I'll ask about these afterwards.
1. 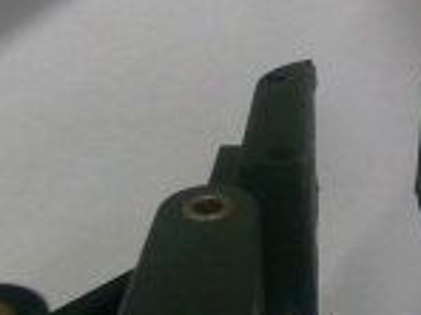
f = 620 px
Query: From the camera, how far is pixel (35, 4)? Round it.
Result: Approximately 8 inches.
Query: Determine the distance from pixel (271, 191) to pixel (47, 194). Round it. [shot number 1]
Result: Approximately 4 inches.
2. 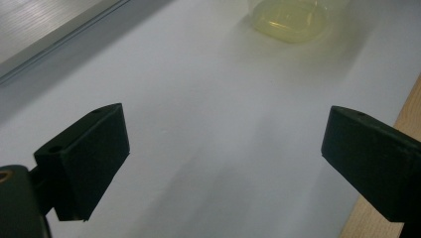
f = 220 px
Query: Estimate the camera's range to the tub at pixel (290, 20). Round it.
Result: Approximately 8 inches.
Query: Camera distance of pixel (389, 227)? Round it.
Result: Approximately 5 inches.
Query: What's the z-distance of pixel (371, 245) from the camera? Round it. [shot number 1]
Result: Approximately 6 inches.
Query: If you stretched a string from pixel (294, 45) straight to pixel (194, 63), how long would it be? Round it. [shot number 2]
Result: Approximately 4 inches.
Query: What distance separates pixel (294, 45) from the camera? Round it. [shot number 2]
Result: Approximately 8 inches.
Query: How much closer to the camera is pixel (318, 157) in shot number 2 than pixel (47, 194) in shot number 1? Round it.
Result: 1 inch.
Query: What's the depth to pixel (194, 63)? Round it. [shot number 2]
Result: Approximately 7 inches.
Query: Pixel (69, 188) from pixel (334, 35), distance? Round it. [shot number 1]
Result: Approximately 3 inches.
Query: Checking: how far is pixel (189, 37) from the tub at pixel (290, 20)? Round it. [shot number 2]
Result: Approximately 4 inches.
